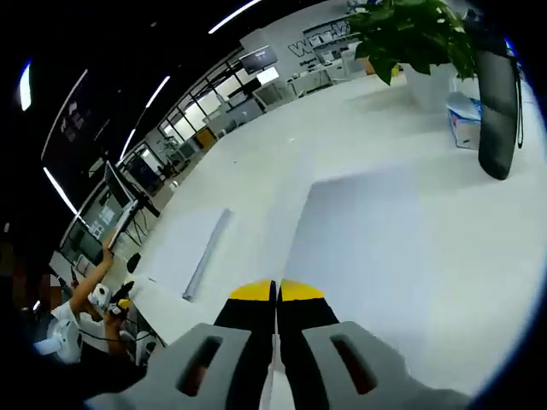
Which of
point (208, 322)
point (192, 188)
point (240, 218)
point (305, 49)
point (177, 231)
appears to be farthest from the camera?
point (305, 49)

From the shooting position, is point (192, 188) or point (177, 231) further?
point (192, 188)

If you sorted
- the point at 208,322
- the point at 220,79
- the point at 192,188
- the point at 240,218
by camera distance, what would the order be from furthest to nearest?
1. the point at 220,79
2. the point at 192,188
3. the point at 240,218
4. the point at 208,322

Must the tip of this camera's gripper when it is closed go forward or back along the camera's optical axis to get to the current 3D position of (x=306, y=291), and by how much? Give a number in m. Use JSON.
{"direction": "back", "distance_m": 0.037}

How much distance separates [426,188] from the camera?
0.582 ft

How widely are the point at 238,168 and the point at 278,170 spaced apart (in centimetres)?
20.8

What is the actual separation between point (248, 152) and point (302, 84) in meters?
2.24

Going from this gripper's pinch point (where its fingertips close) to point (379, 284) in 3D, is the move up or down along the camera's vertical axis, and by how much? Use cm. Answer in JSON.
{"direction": "down", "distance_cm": 2.8}

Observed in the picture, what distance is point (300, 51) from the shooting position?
141.62 inches

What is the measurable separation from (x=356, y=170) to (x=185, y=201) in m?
0.65

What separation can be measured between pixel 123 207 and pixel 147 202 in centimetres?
18.4

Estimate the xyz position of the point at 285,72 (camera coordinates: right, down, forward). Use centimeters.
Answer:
(32.9, -369.6, 413.0)

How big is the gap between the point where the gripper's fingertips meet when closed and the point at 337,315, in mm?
82

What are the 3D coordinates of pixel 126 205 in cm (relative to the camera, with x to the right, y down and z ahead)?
(-76.0, 1.6, 69.3)

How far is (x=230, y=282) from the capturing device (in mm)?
256

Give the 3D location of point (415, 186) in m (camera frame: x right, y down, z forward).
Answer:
(0.194, -0.022, 0.190)

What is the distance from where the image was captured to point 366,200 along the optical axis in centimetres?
22.8

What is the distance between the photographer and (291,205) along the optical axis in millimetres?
308

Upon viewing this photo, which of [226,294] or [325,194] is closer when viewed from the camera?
[226,294]

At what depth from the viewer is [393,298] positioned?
0.415ft

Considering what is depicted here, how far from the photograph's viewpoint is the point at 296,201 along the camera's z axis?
310mm

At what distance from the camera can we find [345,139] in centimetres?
36.4

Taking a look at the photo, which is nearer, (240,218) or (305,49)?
(240,218)

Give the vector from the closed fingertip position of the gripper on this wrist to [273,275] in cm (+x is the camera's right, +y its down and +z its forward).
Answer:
(-1.2, 4.2, 9.9)

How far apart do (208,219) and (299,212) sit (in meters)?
0.23

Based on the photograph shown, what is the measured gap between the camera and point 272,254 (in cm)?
25.4

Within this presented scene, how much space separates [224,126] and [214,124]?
0.19 meters
